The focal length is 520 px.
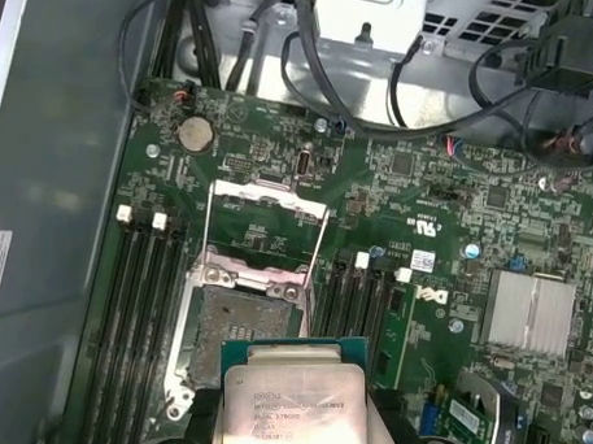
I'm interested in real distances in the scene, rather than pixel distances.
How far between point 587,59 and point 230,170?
18.7cm

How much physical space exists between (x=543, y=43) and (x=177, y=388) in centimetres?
26.2

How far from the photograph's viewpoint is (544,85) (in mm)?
260

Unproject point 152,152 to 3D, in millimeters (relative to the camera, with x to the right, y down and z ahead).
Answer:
(-85, -41, 300)

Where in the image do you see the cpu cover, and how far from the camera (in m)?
[266, 222], 0.302 m

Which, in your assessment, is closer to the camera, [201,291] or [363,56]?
[201,291]

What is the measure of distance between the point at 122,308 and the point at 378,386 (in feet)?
0.49

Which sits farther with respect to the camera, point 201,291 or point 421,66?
point 421,66

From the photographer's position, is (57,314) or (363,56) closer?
(57,314)

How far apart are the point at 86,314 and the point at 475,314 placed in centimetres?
22.7

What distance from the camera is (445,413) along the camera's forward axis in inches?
10.90

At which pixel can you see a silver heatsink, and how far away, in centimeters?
[530, 312], 29.6 centimeters

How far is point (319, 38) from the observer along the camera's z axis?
22.7 centimetres

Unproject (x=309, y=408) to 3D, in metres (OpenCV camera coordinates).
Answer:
(0.004, 0.056, 0.156)

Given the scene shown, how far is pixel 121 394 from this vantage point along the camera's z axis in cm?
29.0

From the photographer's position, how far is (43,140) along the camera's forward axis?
201 mm

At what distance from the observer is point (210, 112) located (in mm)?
304

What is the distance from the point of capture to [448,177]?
0.31 meters

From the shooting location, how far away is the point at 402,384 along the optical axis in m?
0.30
